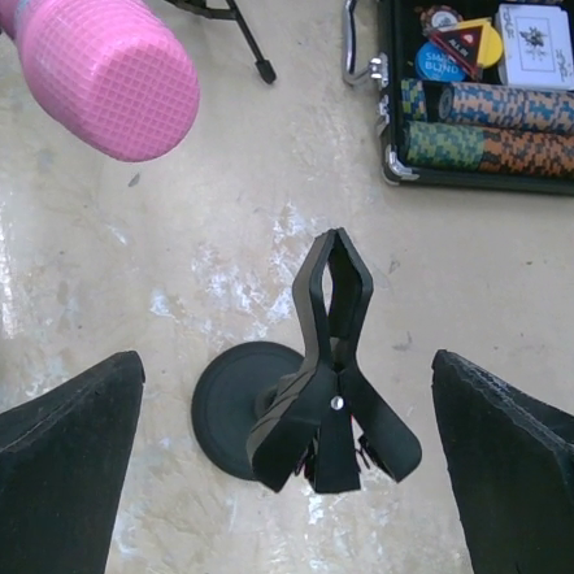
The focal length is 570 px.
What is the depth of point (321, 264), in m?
0.17
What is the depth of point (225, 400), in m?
0.44
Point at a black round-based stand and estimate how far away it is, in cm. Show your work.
Position in the image: (240, 375)
Edge pixels: (213, 461), (262, 341)
Apparent size = √((262 − 213)² + (461 − 341)²) = 130 px
Real size ≈ 10.1 cm
Depth = focal length × real size ÷ apparent size = 570 × 10.1 ÷ 130 = 44.3 cm
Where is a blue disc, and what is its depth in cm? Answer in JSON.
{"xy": [435, 66], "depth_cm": 53.3}
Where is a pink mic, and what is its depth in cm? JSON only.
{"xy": [109, 74], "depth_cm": 14.3}
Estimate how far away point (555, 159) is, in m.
0.50
